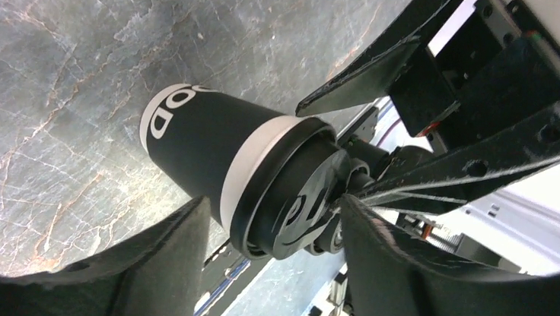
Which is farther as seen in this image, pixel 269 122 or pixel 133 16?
pixel 133 16

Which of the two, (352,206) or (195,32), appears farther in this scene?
(195,32)

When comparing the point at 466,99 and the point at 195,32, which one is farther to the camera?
the point at 195,32

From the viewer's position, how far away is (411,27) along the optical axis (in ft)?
0.606

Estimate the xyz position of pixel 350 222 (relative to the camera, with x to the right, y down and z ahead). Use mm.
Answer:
(25, 23, 119)

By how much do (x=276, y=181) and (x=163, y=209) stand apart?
155 mm

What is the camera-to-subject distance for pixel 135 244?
0.289 feet

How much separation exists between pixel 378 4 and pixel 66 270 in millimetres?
441

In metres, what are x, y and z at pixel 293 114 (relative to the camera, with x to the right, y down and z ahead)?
(0.015, -0.049, 0.367)

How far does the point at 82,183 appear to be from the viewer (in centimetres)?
20.5

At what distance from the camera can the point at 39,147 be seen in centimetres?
17.7

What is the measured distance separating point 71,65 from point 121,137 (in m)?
0.055

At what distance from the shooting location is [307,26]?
31.9 centimetres

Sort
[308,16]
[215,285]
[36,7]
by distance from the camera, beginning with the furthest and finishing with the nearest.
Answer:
[215,285], [308,16], [36,7]

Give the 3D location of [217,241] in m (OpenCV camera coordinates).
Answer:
(-0.068, 0.091, 0.355)

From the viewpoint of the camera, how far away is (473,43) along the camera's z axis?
0.189m

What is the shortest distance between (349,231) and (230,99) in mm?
111

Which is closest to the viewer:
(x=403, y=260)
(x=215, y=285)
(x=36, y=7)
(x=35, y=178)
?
(x=403, y=260)

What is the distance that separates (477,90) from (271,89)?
18.3 centimetres

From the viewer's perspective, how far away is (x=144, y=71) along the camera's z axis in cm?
20.6

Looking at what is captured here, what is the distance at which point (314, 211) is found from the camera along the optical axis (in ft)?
0.616

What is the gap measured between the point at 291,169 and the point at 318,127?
1.05 inches

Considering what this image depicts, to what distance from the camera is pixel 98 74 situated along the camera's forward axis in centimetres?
18.5
